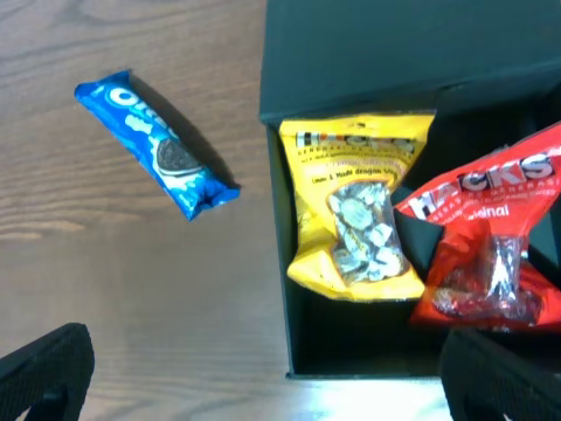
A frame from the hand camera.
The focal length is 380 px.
If the blue packet at pixel (194, 187) were nudged slightly to the left from the camera's view, would the blue packet at pixel (194, 187) and the yellow seed packet at pixel (352, 153) end up closer together or further apart?
[A] further apart [B] closer together
[A] further apart
Suppose a toss meant for the blue packet at pixel (194, 187) hit the yellow seed packet at pixel (352, 153) instead. Did it go wide to the left or right of the target, as seen by the camera?
[A] left [B] right
[B] right
